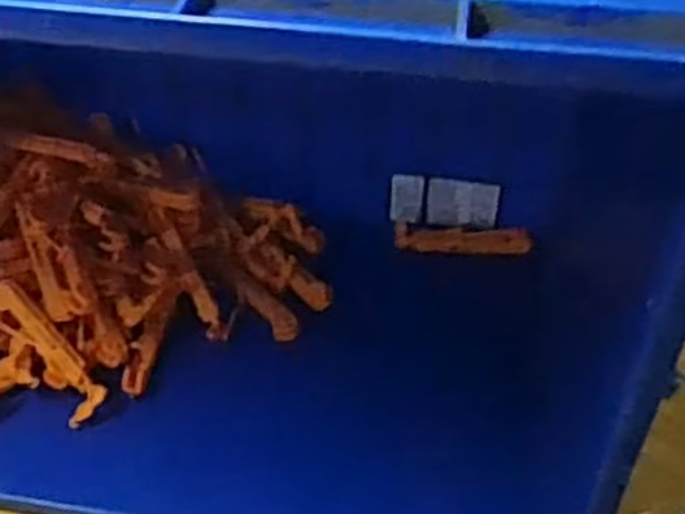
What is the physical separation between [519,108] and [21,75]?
1.182ft

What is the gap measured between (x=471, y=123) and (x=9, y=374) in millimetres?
361

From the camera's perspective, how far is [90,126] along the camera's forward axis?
2.286ft

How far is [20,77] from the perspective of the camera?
26.71 inches

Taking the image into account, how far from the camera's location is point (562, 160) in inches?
27.30

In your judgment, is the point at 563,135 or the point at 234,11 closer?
the point at 234,11

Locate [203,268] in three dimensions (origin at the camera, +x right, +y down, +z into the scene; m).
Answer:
(-0.099, 0.007, 0.679)

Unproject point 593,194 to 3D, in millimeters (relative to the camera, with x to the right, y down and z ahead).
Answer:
(177, -45, 684)

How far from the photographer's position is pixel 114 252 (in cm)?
62.7

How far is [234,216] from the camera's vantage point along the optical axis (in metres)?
0.715

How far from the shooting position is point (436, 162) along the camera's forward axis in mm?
713

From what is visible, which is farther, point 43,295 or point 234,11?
point 43,295

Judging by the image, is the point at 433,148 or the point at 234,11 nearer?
the point at 234,11

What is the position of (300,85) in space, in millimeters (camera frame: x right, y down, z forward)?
(-32, -128, 705)

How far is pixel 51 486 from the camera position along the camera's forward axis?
639 millimetres

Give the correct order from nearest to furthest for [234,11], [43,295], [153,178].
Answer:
[234,11] → [43,295] → [153,178]

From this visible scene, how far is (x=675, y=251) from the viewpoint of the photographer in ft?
1.231

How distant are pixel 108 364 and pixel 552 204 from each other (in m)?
0.334

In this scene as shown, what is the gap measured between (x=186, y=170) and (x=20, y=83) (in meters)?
0.135

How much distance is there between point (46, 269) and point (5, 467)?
0.431ft

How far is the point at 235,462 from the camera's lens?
683 mm

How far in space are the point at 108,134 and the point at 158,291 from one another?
14.6 cm

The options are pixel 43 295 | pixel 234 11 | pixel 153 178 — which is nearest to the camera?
pixel 234 11
